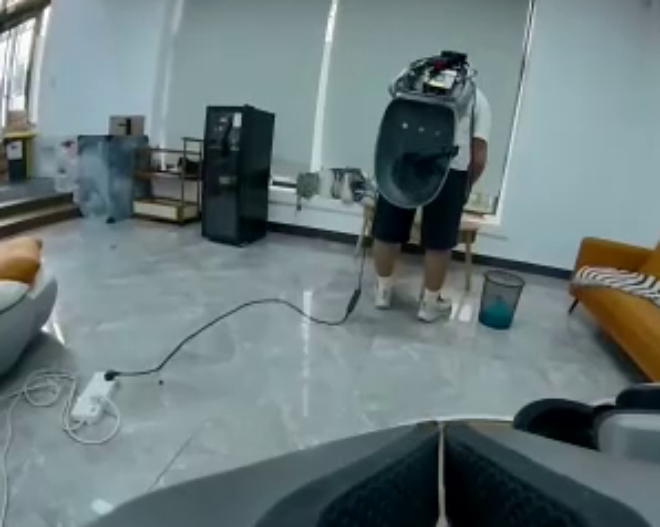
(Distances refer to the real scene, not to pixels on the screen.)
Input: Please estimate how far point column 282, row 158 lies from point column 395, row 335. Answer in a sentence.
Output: My estimate is 2.32 m.
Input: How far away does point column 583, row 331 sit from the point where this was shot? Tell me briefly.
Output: Somewhere near 1.60 m.
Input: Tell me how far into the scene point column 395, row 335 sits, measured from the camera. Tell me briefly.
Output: Looks like 1.58 m.
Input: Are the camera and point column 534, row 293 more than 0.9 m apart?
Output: yes
